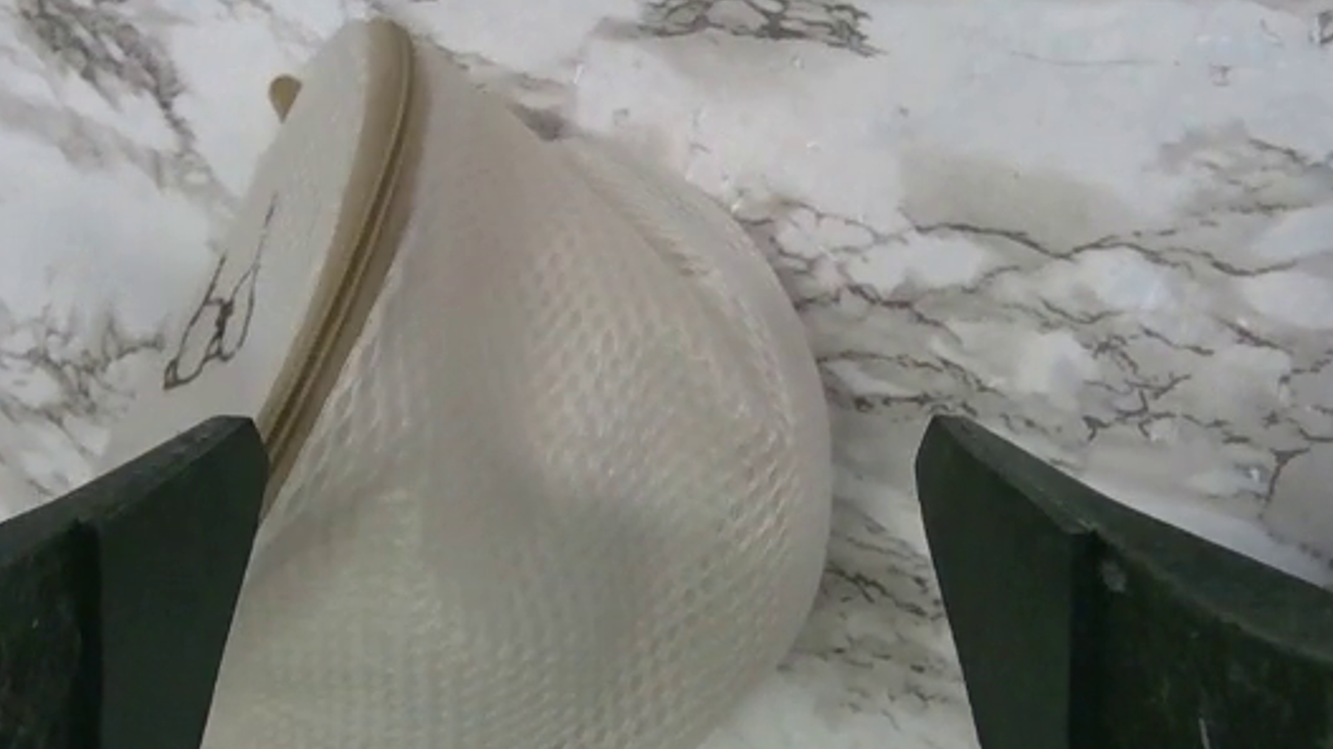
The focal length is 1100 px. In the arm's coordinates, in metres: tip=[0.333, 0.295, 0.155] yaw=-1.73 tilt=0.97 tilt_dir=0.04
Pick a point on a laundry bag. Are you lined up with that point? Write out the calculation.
Laundry bag: at (494, 327)
Where the gripper would land if lowered vertically: (687, 419)
Offset right in the picture: about -0.031 m
Offset up in the picture: about 0.017 m
Picture right, in the arm's axes = (cos(yaw), sin(yaw)) = (cos(-1.73), sin(-1.73)) = (-0.159, -0.987)
Picture up, in the arm's axes = (-sin(yaw), cos(yaw)) = (0.987, -0.159)
Move = offset right * picture right + offset up * picture up = -0.031 * (-0.159, -0.987) + 0.017 * (0.987, -0.159) = (0.022, 0.028) m
Target = tip + move = (0.333, 0.295) + (0.022, 0.028) = (0.355, 0.323) m
Length of the move = sqrt(0.022^2 + 0.028^2) = 0.036 m
Lined up (within 0.02 m)? 0.036 >= 0.02, so no
